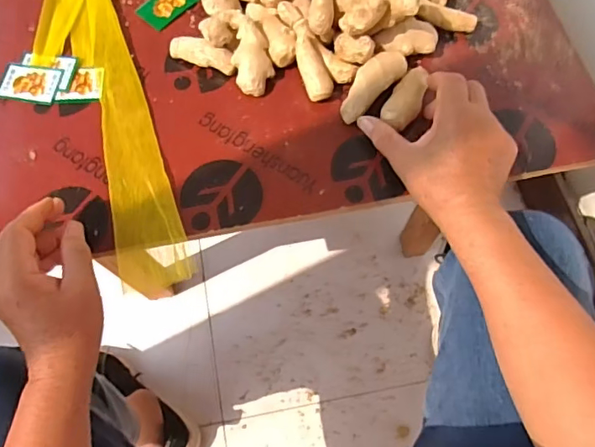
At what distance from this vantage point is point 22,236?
0.36 meters

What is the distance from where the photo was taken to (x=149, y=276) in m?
0.89

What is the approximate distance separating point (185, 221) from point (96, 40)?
22.7 centimetres

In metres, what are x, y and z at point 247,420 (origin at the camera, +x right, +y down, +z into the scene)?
(-0.081, 0.313, 0.833)

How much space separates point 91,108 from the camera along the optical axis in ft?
1.59

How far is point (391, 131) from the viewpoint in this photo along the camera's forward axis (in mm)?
446

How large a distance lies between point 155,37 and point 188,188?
0.18 metres

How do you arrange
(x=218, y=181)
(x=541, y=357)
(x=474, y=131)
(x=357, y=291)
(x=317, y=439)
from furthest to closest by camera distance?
1. (x=357, y=291)
2. (x=317, y=439)
3. (x=218, y=181)
4. (x=474, y=131)
5. (x=541, y=357)

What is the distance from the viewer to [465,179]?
403mm

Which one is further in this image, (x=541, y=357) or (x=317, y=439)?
(x=317, y=439)

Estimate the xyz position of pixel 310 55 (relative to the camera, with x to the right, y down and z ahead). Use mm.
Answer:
(11, -155, 472)

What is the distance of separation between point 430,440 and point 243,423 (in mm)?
433

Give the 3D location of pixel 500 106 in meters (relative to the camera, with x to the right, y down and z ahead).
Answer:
(0.192, -0.112, 0.491)

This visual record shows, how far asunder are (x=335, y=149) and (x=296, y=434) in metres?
0.54

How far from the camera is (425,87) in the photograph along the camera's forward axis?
1.559 ft

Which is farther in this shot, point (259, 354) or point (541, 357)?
point (259, 354)

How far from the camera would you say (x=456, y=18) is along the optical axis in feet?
1.67

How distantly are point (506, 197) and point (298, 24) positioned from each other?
2.179 feet

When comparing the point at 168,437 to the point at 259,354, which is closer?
the point at 168,437

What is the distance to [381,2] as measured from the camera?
437 mm

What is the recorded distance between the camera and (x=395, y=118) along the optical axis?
18.04 inches

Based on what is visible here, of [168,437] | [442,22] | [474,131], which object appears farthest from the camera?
[168,437]

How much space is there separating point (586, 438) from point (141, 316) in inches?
27.99
